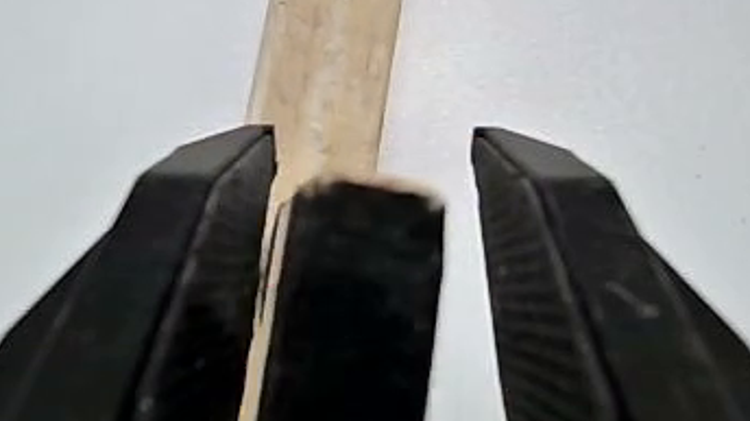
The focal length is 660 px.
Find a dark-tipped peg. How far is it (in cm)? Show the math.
Pixel: (347, 358)
Edges: (265, 355), (430, 374)
Apparent size = √((430 - 265)² + (374 - 355)²) = 166 px
True size ≈ 2.3 cm
Distance = focal length × true size / apparent size = 660 × 2.3 / 166 = 9.1 cm
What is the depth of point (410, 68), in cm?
19.8
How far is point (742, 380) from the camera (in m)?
0.057
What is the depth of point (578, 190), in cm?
7.4
